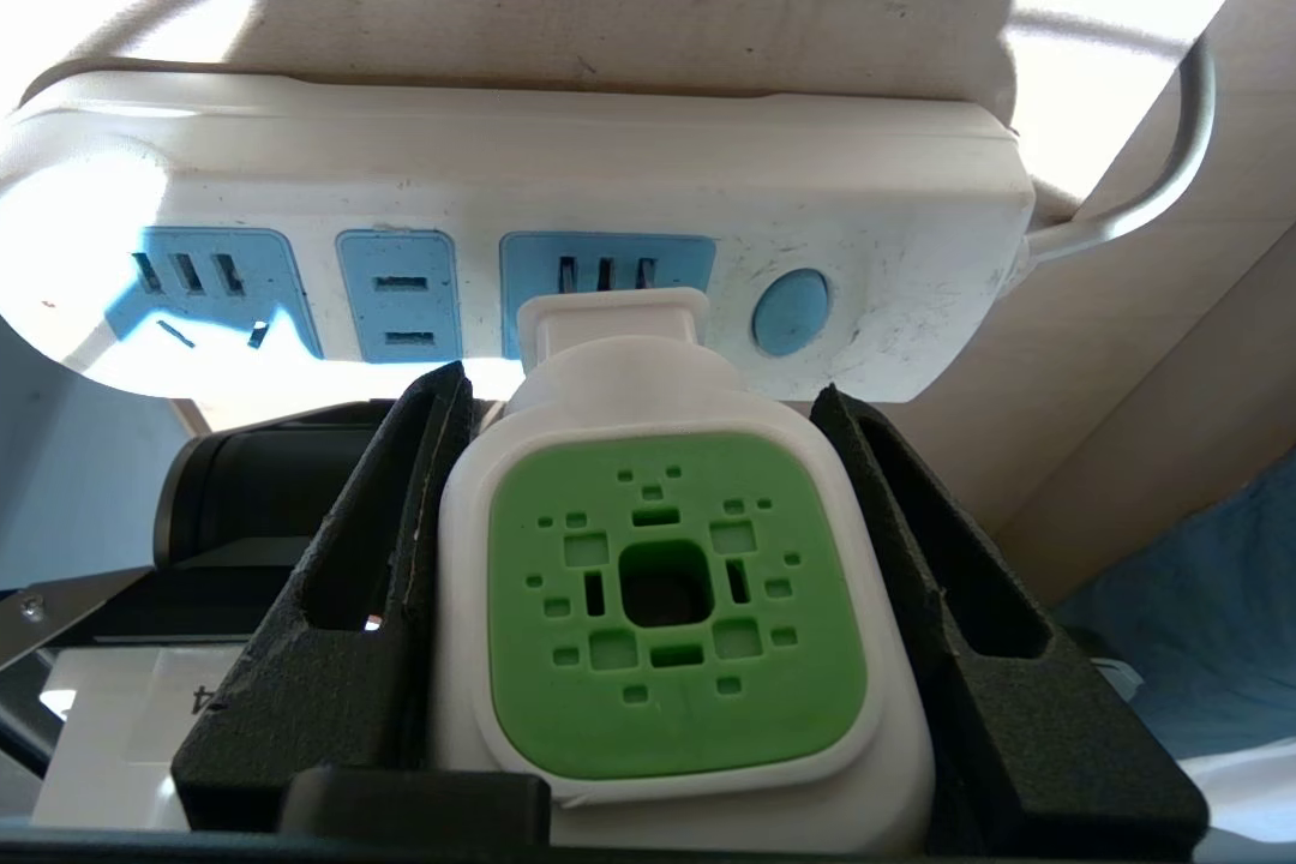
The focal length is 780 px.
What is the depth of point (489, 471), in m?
0.095
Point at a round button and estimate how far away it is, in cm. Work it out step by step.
Pixel: (790, 311)
Edges: (754, 313), (828, 313)
Apparent span = 828 - 754 = 74 px
Physical span ~ 1.7 cm
Distance = focal length * physical span / apparent span = 780 * 1.7 / 74 = 17.9 cm
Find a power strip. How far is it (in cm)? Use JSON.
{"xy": [480, 181], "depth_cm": 15.1}
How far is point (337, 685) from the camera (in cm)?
8.0
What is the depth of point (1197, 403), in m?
1.218
